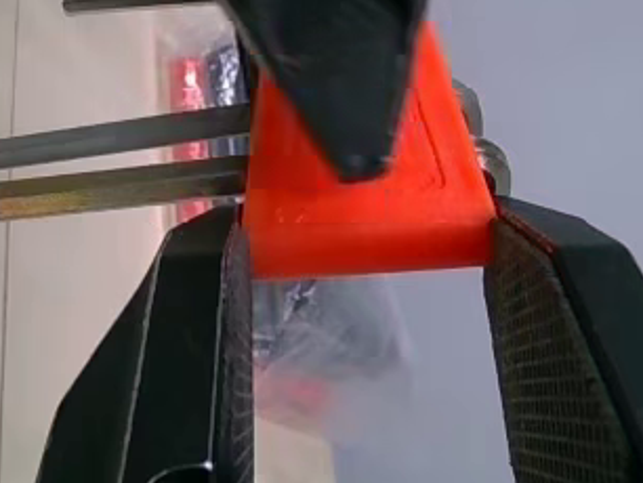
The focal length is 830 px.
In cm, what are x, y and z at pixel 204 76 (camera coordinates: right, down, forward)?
(-6.7, -9.5, 47.2)

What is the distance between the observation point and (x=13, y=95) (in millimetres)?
328

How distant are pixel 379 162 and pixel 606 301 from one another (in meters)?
0.030

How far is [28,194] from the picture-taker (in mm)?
110

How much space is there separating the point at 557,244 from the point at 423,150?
2.4 centimetres

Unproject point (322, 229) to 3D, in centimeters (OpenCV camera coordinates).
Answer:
(0.0, -0.1, 9.2)

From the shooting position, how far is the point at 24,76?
13.35 inches

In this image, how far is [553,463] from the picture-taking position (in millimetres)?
76

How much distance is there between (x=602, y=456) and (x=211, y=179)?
0.062 meters

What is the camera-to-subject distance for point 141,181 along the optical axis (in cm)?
11.1

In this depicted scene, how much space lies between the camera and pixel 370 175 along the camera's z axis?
9.3cm

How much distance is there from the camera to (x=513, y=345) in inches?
3.44

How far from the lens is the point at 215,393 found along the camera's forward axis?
6.6 centimetres

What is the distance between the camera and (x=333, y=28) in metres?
0.090

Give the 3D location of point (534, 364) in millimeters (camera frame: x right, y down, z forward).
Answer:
(20, 11, 81)
